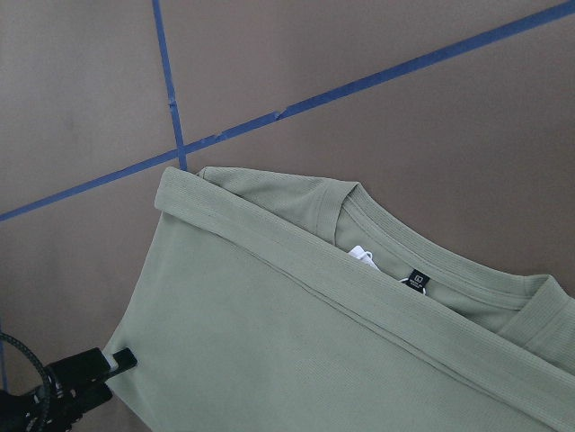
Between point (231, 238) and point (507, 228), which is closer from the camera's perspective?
point (507, 228)

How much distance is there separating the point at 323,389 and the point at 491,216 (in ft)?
0.682

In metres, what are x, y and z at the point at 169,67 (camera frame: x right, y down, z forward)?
(-0.136, -0.167, 0.472)

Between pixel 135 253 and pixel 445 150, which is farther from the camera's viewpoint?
pixel 135 253

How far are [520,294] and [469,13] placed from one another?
223 millimetres

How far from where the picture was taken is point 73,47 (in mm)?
552

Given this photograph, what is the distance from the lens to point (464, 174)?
1.086 ft

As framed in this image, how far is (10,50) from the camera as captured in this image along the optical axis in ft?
2.027

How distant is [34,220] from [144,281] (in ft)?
0.736

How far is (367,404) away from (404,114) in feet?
0.820

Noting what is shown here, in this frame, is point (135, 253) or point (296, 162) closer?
point (296, 162)

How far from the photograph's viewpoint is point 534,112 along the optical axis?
0.310 m

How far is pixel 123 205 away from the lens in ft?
1.644

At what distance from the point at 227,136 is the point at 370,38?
0.169m

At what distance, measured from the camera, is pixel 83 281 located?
53.2cm

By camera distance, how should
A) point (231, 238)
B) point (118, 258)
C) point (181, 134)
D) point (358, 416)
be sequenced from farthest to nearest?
point (118, 258), point (181, 134), point (231, 238), point (358, 416)

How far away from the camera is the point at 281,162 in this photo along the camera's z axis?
40.4 cm

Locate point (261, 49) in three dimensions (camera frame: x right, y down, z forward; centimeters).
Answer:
(-2.7, -16.5, 41.6)

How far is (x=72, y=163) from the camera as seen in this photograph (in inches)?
21.51

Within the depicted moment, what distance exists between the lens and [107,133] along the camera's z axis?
0.517 m

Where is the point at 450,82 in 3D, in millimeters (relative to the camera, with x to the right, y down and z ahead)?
(131, -107, 337)

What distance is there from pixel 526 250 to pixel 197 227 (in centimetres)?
30.6

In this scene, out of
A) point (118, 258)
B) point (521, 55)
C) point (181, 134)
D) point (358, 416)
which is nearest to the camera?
point (521, 55)
